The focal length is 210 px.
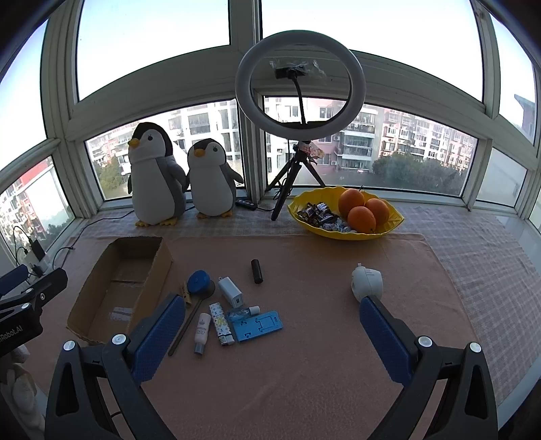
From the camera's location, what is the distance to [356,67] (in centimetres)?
26.1

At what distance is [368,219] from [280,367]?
367 millimetres

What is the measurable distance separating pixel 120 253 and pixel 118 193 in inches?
15.57

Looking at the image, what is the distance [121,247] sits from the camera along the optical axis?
0.427m

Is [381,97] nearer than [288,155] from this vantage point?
Yes

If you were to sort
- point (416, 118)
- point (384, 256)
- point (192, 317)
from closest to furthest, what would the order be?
1. point (192, 317)
2. point (384, 256)
3. point (416, 118)

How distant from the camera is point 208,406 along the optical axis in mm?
214

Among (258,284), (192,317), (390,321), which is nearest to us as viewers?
(390,321)

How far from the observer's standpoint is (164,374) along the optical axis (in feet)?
0.803

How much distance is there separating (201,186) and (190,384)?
455 millimetres

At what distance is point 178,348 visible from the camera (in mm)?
285

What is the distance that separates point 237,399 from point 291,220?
43.4 cm

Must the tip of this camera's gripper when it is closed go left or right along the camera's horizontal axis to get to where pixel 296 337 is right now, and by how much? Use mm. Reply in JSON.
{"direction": "right", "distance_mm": 39}

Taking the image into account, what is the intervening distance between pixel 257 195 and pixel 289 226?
155 millimetres

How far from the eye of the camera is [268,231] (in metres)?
0.519

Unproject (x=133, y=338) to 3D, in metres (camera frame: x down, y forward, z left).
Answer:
(0.042, 0.064, 0.057)

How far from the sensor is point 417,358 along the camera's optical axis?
5.5 cm

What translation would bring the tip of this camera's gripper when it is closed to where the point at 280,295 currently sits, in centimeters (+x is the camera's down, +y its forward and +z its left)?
(7.2, 24.2, -1.6)

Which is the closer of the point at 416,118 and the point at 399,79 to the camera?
the point at 399,79

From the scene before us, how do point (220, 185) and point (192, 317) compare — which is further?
point (220, 185)

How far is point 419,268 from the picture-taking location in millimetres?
392

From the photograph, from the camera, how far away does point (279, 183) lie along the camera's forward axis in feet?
1.868

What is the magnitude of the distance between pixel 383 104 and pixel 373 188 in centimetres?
29.4

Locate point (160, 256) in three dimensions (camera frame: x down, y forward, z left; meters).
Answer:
(0.042, 0.379, 0.224)

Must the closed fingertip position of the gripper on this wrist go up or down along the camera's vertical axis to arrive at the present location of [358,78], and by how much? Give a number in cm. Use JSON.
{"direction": "up", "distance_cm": 32.7}

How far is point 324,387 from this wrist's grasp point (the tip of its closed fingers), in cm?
22.3

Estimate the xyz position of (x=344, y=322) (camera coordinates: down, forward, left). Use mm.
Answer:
(147, 318, -124)
